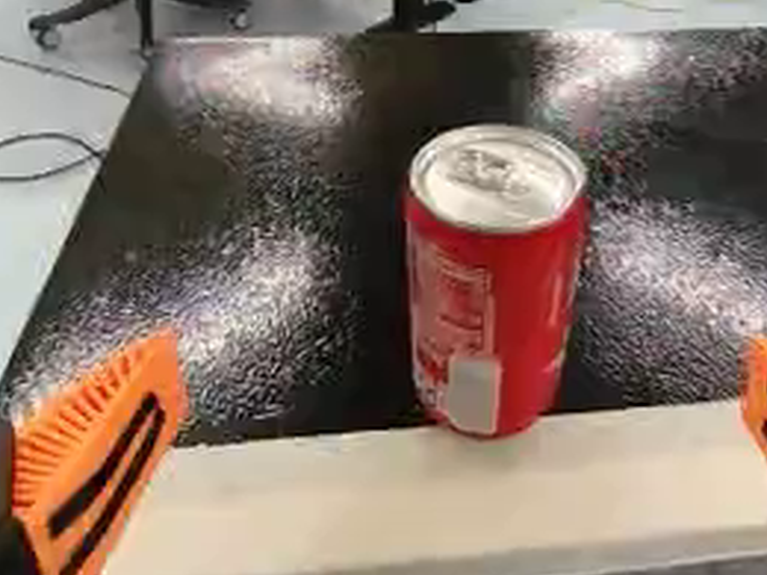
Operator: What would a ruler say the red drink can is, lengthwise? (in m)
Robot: 0.113 meters.
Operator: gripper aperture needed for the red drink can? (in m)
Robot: 0.054 meters.
